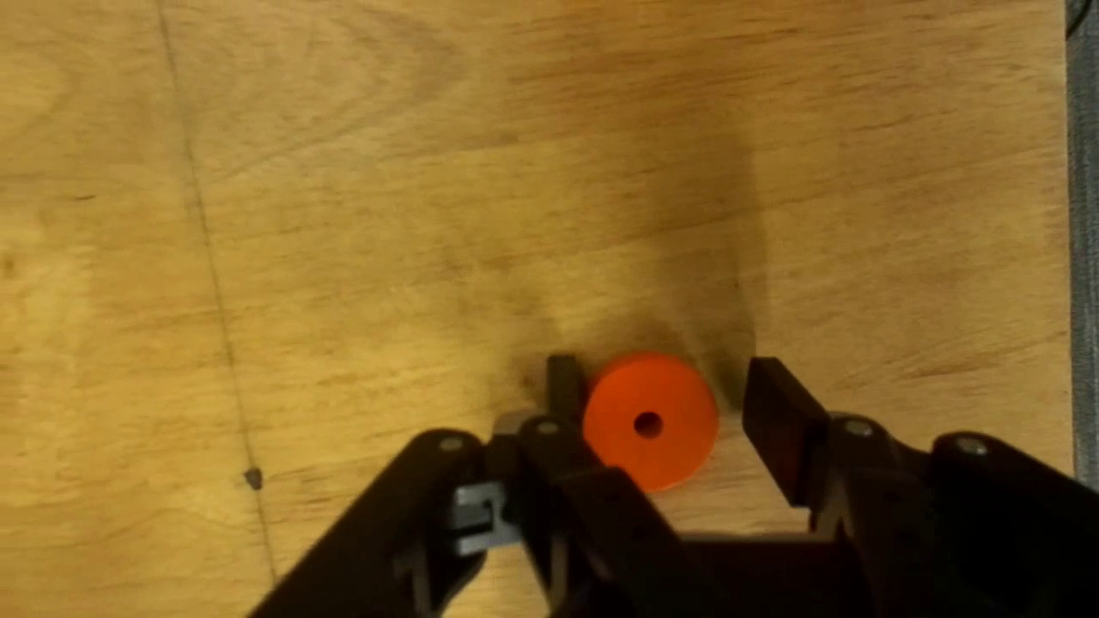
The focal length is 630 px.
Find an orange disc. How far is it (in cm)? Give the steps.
Location: (650, 415)
Opposite edges: (597, 379), (707, 456)
Apparent size = √((707 − 597)² + (456 − 379)²) = 134 px
Actual size ≈ 3.5 cm
Depth = focal length × actual size ÷ apparent size = 630 × 3.5 ÷ 134 = 16.5 cm
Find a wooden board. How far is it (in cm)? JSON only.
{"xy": [353, 200], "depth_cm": 16.1}
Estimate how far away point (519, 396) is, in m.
0.17
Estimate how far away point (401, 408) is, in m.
0.17
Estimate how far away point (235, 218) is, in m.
0.16
